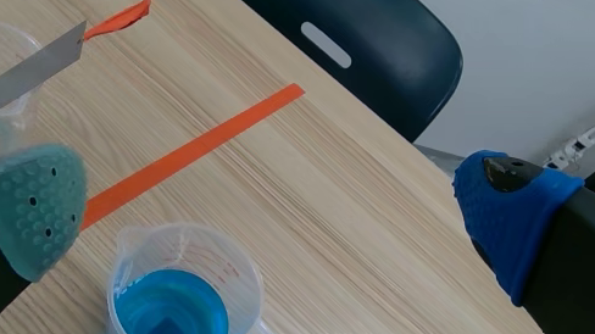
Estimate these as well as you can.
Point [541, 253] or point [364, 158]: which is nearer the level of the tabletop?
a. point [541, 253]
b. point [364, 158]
b. point [364, 158]
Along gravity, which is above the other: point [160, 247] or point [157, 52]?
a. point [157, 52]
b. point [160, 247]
b. point [160, 247]
